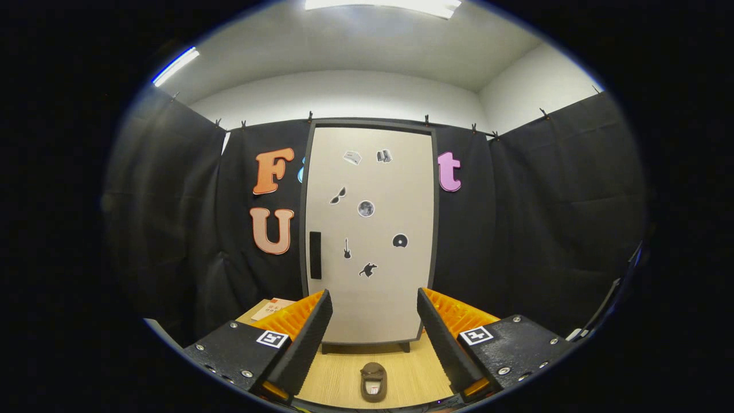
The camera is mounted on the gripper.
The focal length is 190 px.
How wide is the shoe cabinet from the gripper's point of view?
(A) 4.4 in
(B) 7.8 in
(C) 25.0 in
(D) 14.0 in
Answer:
D
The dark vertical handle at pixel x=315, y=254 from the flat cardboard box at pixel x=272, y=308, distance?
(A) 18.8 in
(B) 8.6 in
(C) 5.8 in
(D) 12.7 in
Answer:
A
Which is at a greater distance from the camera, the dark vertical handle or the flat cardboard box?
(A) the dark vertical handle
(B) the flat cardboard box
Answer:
B
